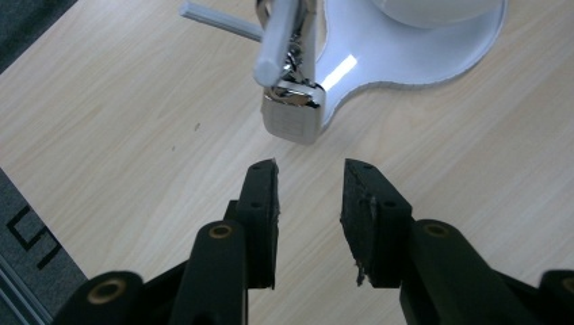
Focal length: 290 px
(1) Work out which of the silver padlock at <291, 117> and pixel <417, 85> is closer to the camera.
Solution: The silver padlock at <291, 117>
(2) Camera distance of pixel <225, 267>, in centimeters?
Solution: Approx. 5.9 cm
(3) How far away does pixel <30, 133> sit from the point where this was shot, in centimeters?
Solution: Approx. 31.9 cm
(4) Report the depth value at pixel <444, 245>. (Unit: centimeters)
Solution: Approx. 6.4 cm
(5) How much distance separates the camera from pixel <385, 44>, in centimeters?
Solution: Approx. 28.1 cm
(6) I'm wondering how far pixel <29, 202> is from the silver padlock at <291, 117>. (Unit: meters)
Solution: Approx. 0.316 m
